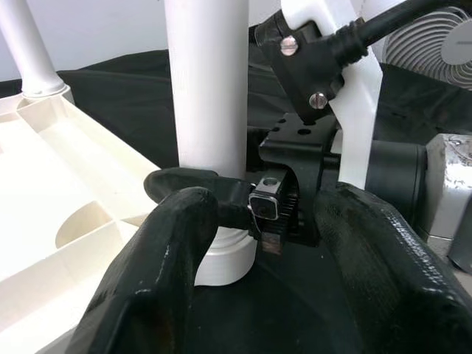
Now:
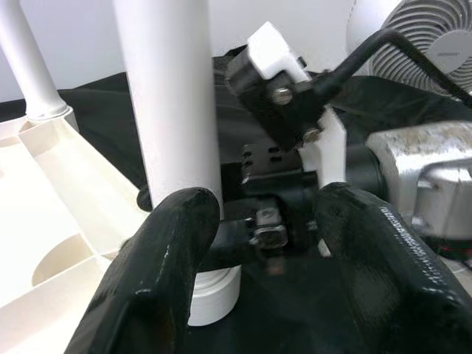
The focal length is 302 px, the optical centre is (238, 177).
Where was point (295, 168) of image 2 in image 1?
[315, 145]
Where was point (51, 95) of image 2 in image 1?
[49, 72]
